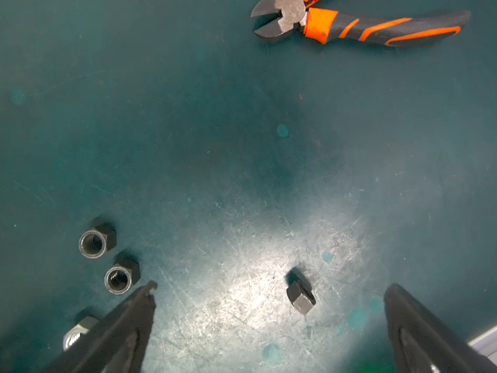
1. Reading the scene right to left like a line of text, which comes first, the dark nut @ 97,239 or the small black nut @ 301,298?
the small black nut
2. In the camera image, is it false that the dark nut @ 97,239 isn't on the small black nut @ 301,298's right?
no
